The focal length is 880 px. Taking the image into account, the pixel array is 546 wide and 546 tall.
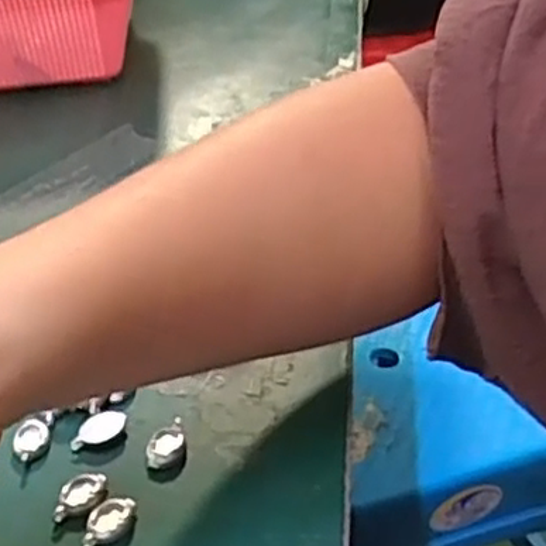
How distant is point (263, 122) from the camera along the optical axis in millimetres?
286

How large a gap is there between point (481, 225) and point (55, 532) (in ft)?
0.563

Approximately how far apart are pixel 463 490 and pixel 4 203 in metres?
0.386

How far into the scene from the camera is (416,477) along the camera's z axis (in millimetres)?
642

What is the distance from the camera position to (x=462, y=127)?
281 mm

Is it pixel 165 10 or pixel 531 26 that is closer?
pixel 531 26

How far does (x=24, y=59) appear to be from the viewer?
57.1 centimetres

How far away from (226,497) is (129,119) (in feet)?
1.037

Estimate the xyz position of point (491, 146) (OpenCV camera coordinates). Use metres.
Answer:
(0.065, -0.038, 0.276)

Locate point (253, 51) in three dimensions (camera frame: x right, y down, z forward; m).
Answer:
(-0.015, -0.159, 0.643)

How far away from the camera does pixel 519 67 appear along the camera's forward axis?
0.278m

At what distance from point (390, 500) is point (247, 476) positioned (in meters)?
0.345

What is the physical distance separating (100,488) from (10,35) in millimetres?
358

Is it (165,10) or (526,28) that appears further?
(165,10)

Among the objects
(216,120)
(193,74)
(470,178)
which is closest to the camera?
(470,178)

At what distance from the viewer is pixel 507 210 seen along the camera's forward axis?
0.908 ft

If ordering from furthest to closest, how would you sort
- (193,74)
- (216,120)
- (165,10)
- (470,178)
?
1. (165,10)
2. (193,74)
3. (216,120)
4. (470,178)

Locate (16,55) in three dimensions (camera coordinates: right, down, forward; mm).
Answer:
(-168, -142, 568)

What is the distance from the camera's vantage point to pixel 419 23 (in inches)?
57.70

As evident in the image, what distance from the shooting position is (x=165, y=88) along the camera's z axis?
1.963ft

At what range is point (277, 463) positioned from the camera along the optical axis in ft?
1.033

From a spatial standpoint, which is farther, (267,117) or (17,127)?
(17,127)

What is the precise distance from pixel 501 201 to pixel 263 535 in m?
0.131
